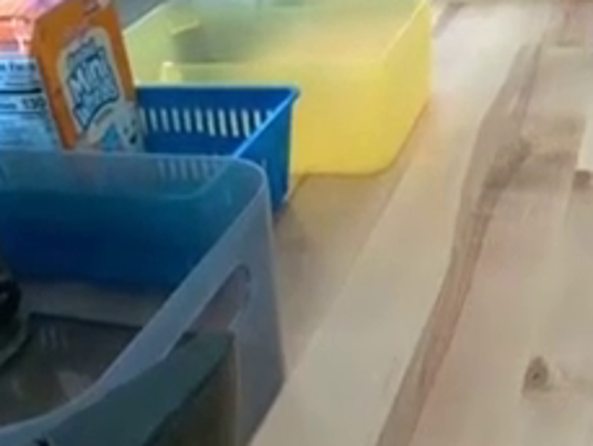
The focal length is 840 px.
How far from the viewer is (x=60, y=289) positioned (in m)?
0.415

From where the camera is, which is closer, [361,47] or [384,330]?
[384,330]

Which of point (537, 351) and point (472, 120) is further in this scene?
point (472, 120)

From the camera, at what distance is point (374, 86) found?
0.435 m

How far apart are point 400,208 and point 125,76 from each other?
0.158m

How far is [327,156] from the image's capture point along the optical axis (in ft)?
1.548

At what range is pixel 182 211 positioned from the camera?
36.2 centimetres

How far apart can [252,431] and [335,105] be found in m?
0.195

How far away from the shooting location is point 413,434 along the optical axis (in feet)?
1.011

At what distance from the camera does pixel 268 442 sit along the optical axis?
1.046 feet

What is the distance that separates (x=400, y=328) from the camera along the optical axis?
0.358 metres

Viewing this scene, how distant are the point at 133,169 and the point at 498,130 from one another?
222mm

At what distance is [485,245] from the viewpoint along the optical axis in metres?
0.397

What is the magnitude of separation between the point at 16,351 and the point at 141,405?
0.313 m

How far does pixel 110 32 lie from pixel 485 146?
212mm

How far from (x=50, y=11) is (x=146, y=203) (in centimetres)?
9.9

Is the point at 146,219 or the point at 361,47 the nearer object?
the point at 146,219

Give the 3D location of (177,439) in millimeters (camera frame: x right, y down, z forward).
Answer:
(-11, 21, 82)

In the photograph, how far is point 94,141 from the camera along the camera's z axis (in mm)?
418

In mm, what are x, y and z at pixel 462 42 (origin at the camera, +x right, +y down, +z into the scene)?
(120, -129, 595)

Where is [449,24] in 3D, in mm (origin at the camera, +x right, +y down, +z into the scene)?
(116, -149, 626)
